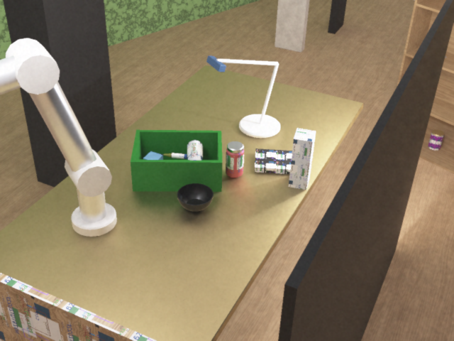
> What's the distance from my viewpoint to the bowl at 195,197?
That's 6.5 ft.
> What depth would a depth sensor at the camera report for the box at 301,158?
Around 6.5 ft.
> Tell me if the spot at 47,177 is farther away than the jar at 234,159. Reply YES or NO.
YES.
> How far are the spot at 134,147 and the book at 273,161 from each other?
About 1.6 ft.
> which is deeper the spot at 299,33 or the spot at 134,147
Farther: the spot at 299,33
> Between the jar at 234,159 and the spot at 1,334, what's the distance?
~3.1 ft
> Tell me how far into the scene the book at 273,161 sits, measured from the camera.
That's 7.0 ft.
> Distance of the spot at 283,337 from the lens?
The spot at 283,337 sits about 3.1 ft away.
